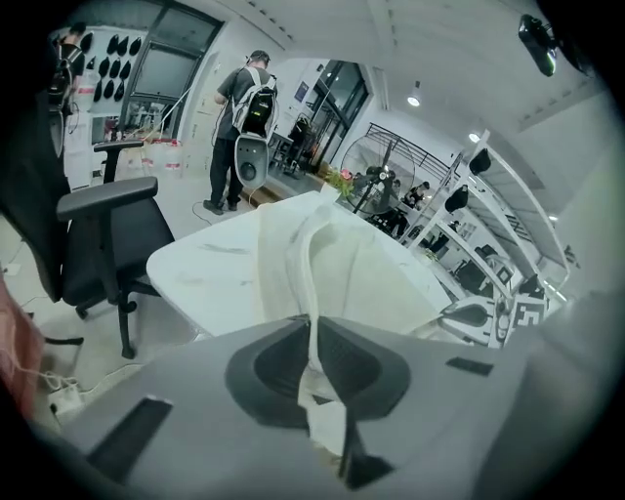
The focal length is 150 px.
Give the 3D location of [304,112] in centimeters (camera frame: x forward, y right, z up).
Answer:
(315.2, -19.1, 359.8)

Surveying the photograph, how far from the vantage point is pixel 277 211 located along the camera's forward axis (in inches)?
12.14

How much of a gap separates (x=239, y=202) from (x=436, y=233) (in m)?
3.150

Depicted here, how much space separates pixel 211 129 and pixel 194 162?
53.4 cm

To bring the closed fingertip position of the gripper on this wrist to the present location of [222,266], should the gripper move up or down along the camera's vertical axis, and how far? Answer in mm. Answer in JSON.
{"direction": "up", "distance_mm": 33}

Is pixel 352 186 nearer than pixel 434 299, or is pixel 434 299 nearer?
pixel 434 299

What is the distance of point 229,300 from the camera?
11.9 cm

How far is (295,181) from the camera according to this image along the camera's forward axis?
3101mm

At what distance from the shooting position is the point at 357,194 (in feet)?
4.663

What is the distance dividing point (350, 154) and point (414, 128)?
698.0cm

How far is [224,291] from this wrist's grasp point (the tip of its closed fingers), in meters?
0.091

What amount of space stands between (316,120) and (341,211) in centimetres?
487.8

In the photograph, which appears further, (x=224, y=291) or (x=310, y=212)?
(x=310, y=212)

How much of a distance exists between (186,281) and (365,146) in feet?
5.068

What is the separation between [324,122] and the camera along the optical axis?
4020 millimetres

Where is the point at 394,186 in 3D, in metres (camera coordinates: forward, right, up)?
(1.305, 0.827, 0.608)

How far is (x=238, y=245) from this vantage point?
17.8cm

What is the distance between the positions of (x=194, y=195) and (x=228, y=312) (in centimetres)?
199.7

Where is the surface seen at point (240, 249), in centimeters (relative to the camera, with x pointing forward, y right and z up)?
(17.5, -8.9, -0.4)

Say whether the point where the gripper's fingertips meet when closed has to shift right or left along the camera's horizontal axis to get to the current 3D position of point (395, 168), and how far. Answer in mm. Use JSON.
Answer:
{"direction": "right", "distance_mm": 814}

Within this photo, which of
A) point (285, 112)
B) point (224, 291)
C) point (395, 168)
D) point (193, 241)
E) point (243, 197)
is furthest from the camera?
point (285, 112)

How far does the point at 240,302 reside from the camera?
124mm

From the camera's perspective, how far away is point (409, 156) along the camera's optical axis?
1.134 m

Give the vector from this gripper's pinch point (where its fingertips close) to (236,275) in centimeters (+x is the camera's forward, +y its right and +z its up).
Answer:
(3.4, -8.6, 2.3)

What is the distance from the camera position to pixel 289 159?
3646mm

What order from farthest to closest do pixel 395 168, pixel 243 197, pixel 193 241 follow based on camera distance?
pixel 243 197 > pixel 395 168 > pixel 193 241

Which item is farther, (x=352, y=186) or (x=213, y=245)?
(x=352, y=186)
